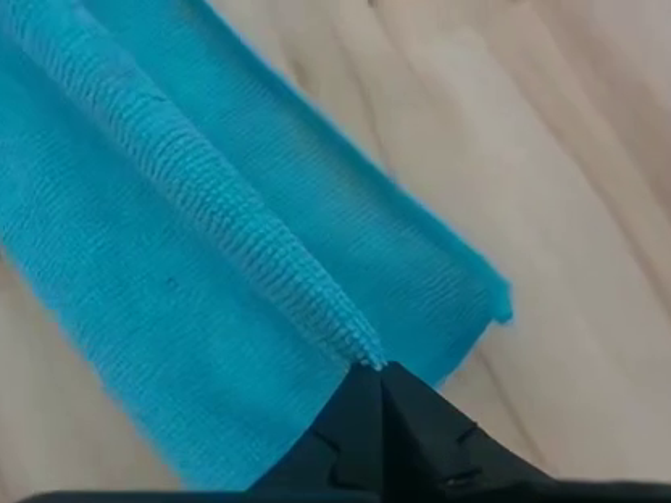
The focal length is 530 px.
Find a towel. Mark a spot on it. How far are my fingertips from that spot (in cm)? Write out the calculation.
Where the fingertips would meet: pixel (368, 383), depth: about 10.9 cm
Towel: pixel (99, 94), depth: about 15.4 cm
Forward = object depth - fingertip depth = 15.4 - 10.9 = 4.5 cm
Right of the fingertips: about -7.6 cm
Down from the fingertips: about -7.8 cm
Straight-line distance = sqrt(forward^2 + right^2 + down^2) = sqrt(4.5^2 + (-7.6)^2 + (-7.8)^2) = 11.8 cm
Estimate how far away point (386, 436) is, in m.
0.083
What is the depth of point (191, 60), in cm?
17.9
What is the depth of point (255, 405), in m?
0.157
